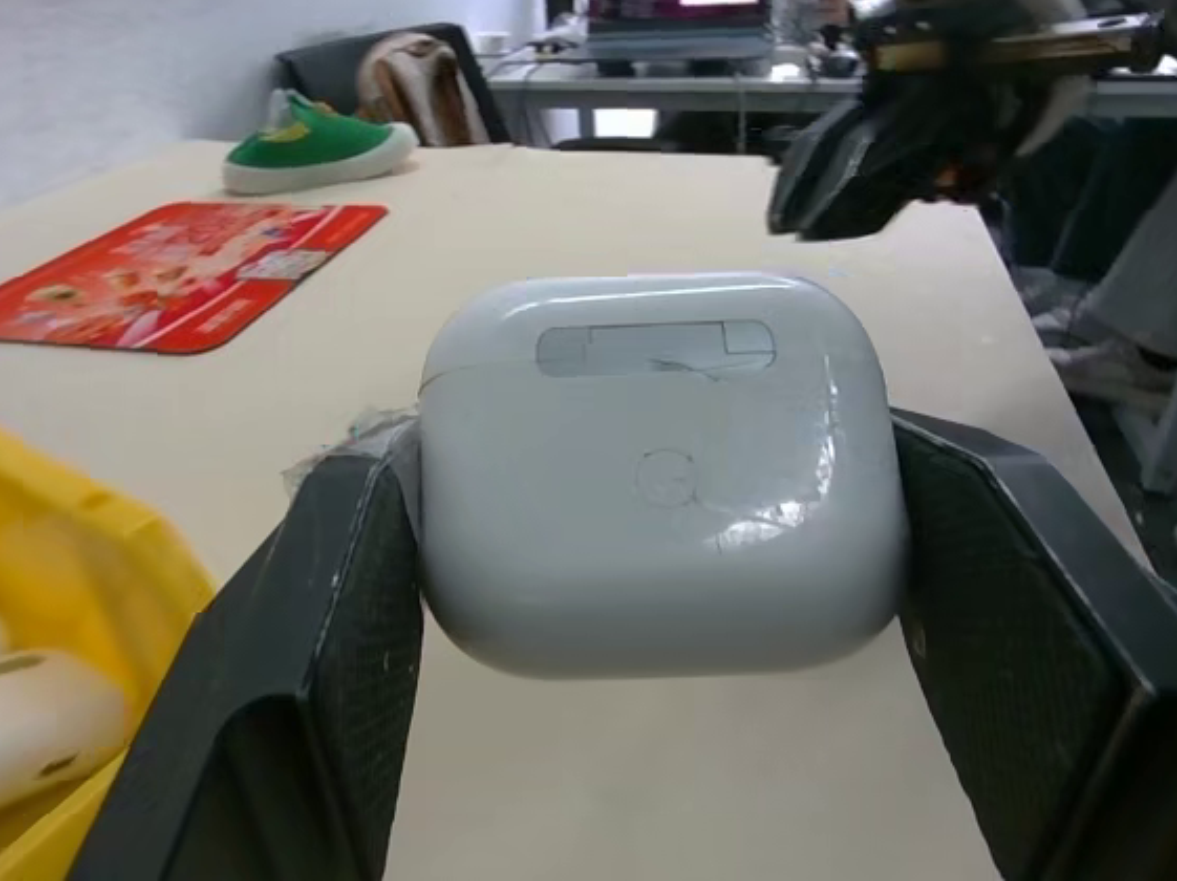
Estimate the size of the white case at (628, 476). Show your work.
True size ≈ 5.0 cm
Opposite edges: (424, 482), (896, 469)
Apparent size = √((896 − 424)² + (482 − 469)²) = 472 px
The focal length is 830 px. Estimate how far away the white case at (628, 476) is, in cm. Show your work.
Distance from the camera = focal length × true size / apparent size = 830 × 5.0 / 472 = 8.8 cm
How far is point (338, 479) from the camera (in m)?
0.083
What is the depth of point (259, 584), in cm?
6.8
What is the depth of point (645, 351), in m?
0.093
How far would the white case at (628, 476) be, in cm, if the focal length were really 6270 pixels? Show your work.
Distance from the camera = focal length × true size / apparent size = 6270 × 5.0 / 472 = 66.4 cm
